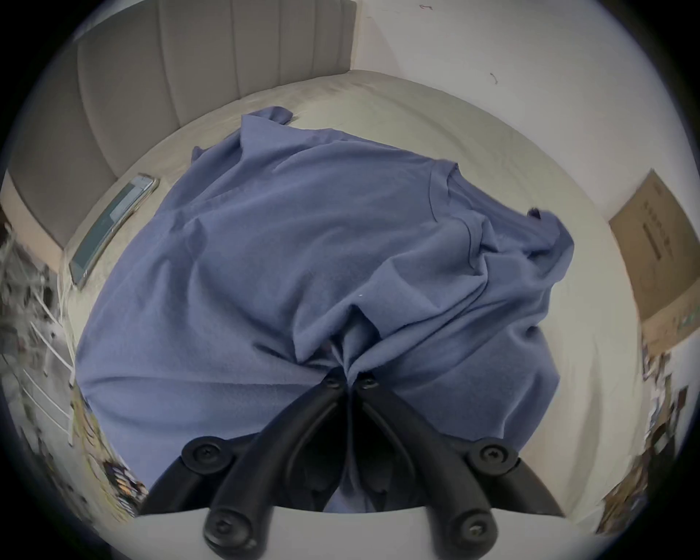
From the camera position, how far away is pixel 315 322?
109 millimetres

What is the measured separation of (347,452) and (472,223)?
6.86 inches

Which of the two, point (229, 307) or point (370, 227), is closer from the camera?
point (229, 307)

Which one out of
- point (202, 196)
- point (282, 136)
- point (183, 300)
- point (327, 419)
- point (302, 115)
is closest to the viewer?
point (327, 419)

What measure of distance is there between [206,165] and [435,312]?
22.9 cm

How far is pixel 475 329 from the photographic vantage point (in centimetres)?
12.1

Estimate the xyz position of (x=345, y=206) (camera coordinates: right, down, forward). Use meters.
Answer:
(-0.003, -0.056, 0.149)

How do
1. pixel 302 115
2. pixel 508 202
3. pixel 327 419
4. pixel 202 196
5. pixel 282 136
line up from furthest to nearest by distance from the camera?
pixel 302 115 > pixel 508 202 > pixel 282 136 > pixel 202 196 > pixel 327 419

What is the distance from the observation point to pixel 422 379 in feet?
0.363

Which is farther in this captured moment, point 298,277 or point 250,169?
point 250,169

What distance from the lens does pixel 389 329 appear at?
0.107 m

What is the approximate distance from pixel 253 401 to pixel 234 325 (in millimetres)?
44

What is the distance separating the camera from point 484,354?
0.115 m

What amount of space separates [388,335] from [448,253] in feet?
0.226

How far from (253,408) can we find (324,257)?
0.097 metres

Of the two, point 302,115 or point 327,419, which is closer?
point 327,419

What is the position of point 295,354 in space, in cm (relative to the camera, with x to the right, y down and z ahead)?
(-3.1, 4.1, 10.8)

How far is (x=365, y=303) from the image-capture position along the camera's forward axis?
0.104 m

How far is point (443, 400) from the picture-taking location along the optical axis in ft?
0.342

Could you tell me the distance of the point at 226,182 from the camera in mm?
144

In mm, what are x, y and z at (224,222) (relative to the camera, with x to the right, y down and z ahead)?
(-91, -42, 128)

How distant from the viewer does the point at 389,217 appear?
15.2 centimetres

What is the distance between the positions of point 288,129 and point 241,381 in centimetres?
24.4
